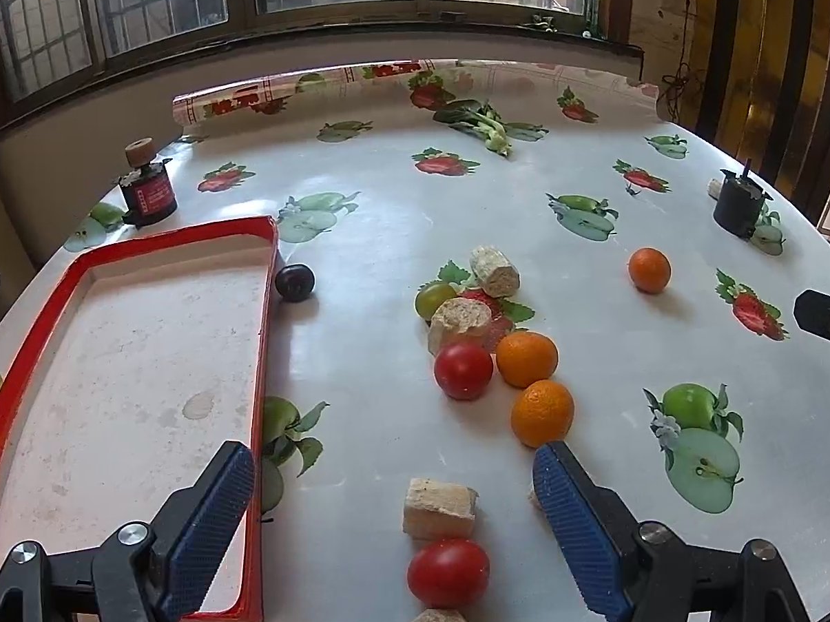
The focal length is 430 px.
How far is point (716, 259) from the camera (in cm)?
33.2
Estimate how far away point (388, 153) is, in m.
0.49
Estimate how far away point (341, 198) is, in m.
0.41
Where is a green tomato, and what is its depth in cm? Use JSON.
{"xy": [439, 292], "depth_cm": 27.1}
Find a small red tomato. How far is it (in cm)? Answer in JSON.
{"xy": [450, 572], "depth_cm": 14.4}
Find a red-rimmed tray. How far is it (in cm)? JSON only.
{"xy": [136, 366], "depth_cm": 25.6}
